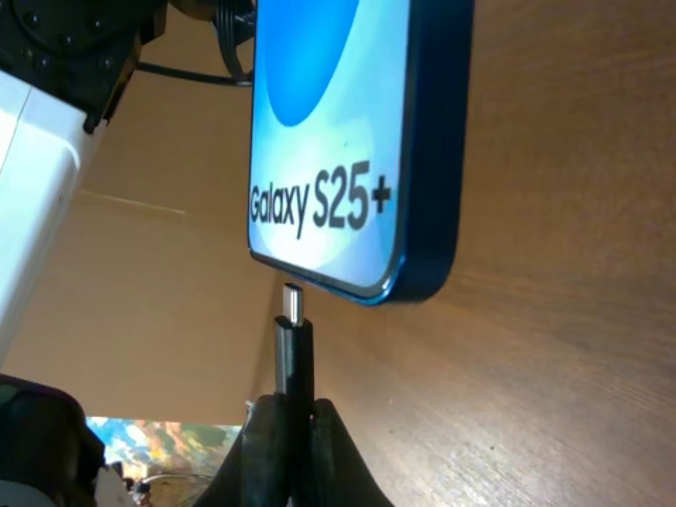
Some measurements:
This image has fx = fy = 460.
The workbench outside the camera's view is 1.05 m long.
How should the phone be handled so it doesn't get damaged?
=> Hold it gently by its sides and avoid pressing hard on the screen.
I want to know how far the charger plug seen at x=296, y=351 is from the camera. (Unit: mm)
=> Roughly 93 mm
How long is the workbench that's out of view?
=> 1.05 m
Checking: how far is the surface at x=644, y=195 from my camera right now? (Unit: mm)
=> Roughly 284 mm
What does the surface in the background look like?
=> Brown, with a wood-like grain
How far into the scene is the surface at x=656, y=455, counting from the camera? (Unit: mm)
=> Roughly 254 mm
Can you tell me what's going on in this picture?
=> A black gripper holds a dark connector with a silver metal tip just below the bottom edge of a blue phone showing "Galaxy S25+", with white and black robot parts at the left.
